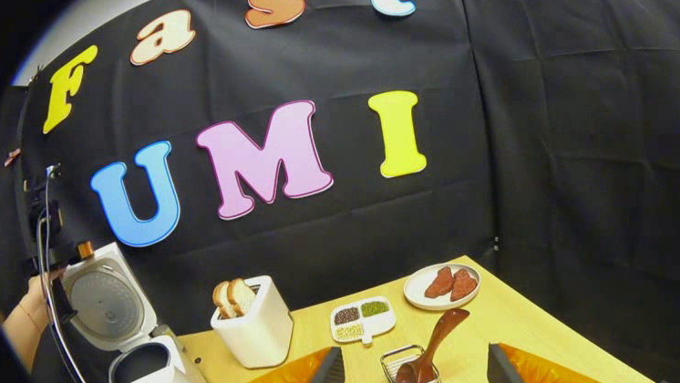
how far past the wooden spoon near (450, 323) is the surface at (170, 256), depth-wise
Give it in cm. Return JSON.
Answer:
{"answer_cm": 46.6}
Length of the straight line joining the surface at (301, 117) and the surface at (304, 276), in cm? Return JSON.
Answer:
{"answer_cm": 54.0}
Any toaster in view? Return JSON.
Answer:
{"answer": true}
